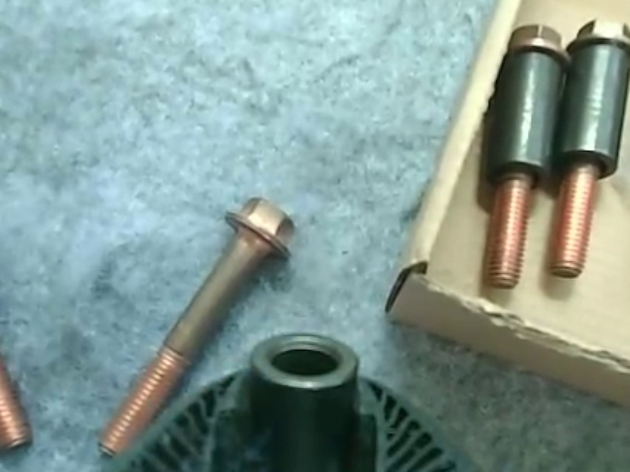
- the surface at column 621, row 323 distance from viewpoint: 179 millimeters.
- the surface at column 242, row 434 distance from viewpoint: 114 millimeters.
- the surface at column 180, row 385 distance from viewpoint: 173 millimeters.
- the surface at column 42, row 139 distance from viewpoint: 195 millimeters.
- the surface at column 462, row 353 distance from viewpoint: 177 millimeters.
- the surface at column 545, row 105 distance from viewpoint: 181 millimeters.
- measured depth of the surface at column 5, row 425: 164 millimeters.
